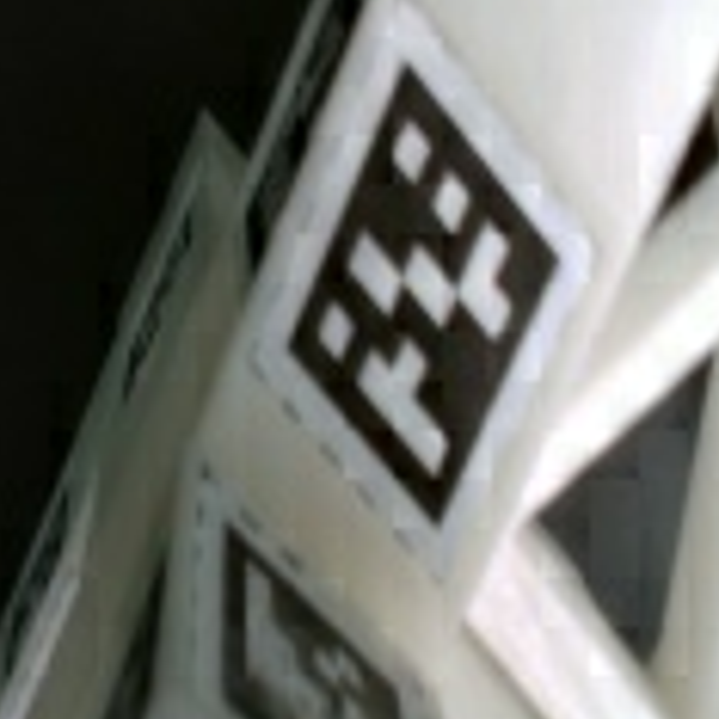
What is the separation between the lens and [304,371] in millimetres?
100

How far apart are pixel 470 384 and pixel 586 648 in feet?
0.097

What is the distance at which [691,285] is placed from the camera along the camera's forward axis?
0.114 m

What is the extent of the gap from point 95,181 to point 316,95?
0.319 feet

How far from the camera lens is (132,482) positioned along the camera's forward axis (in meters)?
0.129

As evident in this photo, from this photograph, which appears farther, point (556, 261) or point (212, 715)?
point (556, 261)

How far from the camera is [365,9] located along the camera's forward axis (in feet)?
0.313

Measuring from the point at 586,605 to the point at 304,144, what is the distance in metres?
0.051

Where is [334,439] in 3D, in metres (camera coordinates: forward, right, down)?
(0.101, -0.003, 0.005)

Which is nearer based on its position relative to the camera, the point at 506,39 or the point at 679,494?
the point at 506,39

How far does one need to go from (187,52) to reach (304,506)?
3.91 inches

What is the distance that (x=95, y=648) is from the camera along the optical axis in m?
0.115

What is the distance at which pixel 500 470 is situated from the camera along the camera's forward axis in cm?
10.4

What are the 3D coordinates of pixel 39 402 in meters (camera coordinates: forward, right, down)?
(0.194, -0.066, 0.005)

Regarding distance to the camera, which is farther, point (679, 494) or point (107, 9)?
point (679, 494)

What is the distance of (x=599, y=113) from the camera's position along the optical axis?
0.323 ft

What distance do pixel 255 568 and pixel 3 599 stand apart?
0.420ft

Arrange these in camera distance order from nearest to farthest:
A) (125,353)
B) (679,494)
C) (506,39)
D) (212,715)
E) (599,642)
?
(212,715), (506,39), (599,642), (125,353), (679,494)

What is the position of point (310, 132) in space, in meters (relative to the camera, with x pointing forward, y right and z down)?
(0.100, -0.005, -0.013)

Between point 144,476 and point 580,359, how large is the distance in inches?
2.20

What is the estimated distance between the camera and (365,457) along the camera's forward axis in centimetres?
10.2

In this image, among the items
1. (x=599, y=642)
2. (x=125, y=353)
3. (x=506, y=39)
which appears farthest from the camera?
(x=125, y=353)

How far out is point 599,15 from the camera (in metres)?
0.097
